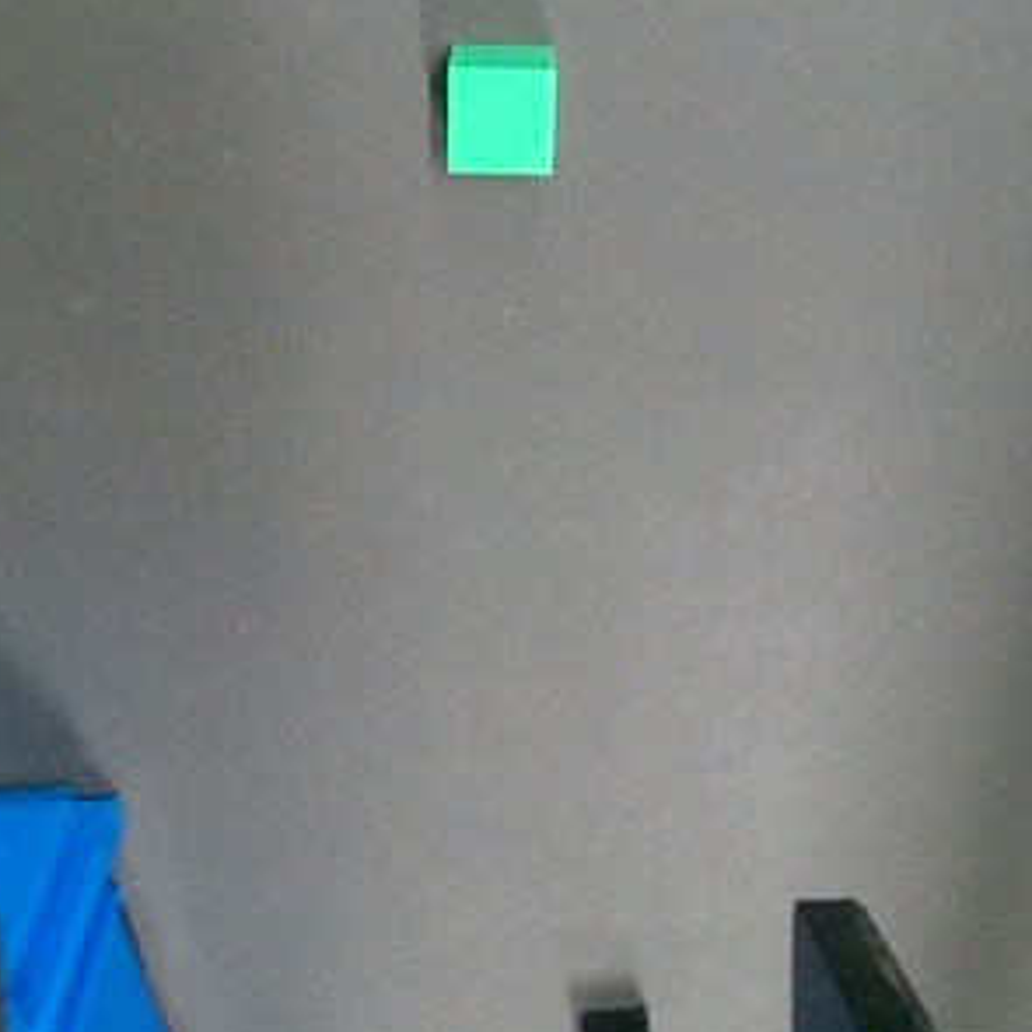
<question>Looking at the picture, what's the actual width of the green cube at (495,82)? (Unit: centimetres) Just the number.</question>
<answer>3.5</answer>
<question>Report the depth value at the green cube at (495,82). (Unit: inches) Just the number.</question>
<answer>17.2</answer>
